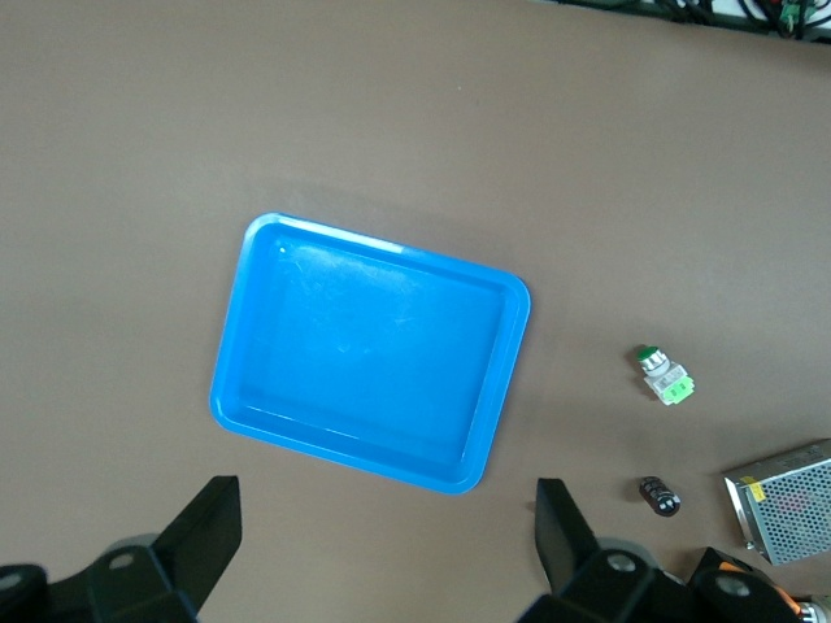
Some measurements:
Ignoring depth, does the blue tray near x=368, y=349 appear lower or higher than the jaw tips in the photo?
higher
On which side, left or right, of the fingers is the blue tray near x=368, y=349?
left
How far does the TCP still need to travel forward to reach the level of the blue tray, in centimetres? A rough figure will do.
44
